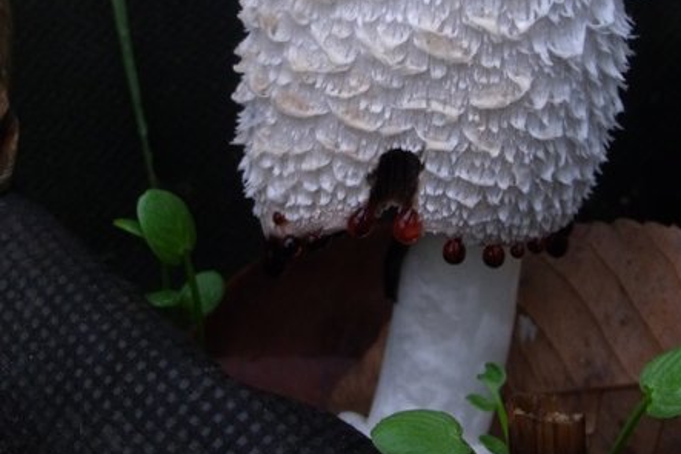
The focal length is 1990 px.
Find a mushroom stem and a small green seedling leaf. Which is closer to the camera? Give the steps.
Mushroom stem: at (448, 347), depth ≈ 33.1 cm
Small green seedling leaf: at (420, 437), depth ≈ 26.2 cm
Comparison: 26.2 < 33.1
Closer to the camera: small green seedling leaf
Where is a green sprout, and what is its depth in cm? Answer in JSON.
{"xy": [667, 394], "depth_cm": 26.9}
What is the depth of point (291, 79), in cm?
28.6
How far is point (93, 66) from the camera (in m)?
0.395
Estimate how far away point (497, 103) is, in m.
0.279
